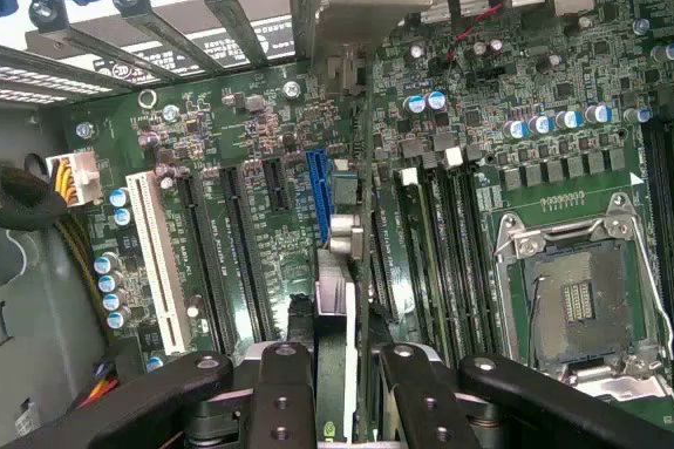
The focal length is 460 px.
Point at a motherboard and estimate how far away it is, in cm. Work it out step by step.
Location: (524, 167)
Edge pixels: (84, 208), (665, 208)
Apparent span = 665 - 84 = 581 px
Physical span: about 28.5 cm
Depth = focal length * physical span / apparent span = 460 * 28.5 / 581 = 22.6 cm
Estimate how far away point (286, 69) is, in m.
0.220
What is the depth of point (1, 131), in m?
0.171
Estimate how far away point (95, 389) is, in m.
0.202
